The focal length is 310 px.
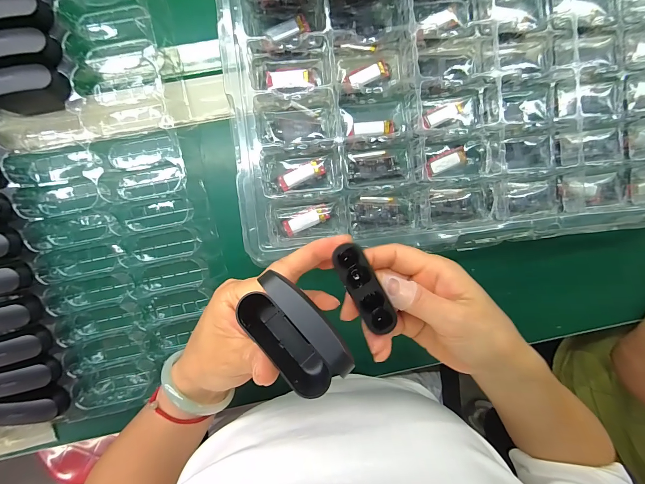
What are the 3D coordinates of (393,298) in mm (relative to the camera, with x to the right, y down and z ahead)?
(48, 38, 208)

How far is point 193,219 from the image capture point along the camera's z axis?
0.310m

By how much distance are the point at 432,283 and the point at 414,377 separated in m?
0.218

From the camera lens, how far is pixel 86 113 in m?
0.295

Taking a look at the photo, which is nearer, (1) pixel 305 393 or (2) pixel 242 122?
(1) pixel 305 393

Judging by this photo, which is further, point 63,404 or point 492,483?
point 63,404

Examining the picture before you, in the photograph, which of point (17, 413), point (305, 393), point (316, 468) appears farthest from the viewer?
point (17, 413)

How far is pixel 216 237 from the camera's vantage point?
12.44 inches

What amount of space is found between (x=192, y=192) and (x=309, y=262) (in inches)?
6.64

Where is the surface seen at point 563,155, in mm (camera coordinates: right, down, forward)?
(233, -84, 301)

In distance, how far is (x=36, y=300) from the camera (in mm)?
288

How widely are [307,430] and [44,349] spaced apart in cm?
25.9

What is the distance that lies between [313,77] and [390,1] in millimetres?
96

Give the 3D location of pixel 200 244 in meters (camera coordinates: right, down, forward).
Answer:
(-0.124, 0.002, 0.315)

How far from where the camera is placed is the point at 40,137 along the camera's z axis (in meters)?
0.294

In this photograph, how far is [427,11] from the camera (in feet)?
0.966

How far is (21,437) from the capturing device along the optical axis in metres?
0.324

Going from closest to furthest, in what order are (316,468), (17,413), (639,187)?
(316,468), (17,413), (639,187)

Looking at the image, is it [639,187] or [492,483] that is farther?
[639,187]

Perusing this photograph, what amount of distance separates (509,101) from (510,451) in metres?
0.352

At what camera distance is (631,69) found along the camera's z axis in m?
0.292

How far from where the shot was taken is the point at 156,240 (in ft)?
1.034

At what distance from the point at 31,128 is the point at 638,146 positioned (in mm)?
592
